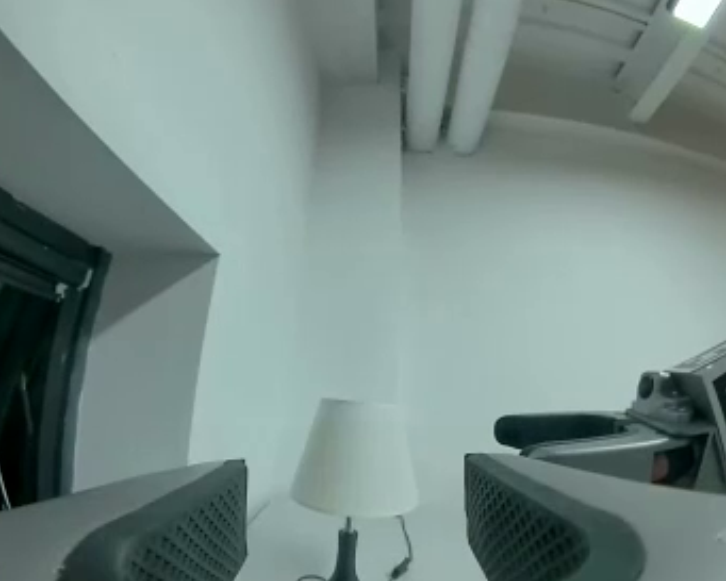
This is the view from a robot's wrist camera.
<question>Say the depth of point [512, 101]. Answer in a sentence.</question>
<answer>In this image, the depth of point [512, 101] is roughly 1.53 metres.</answer>
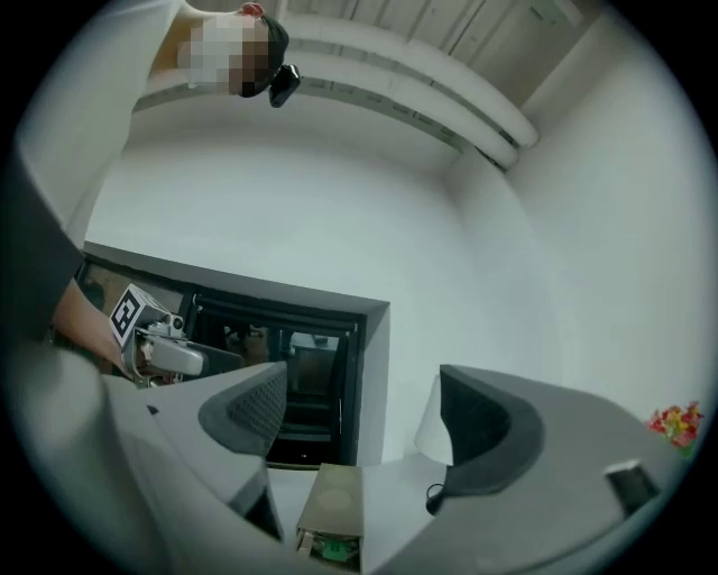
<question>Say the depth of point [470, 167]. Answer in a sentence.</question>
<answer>In this image, the depth of point [470, 167] is roughly 0.98 metres.</answer>
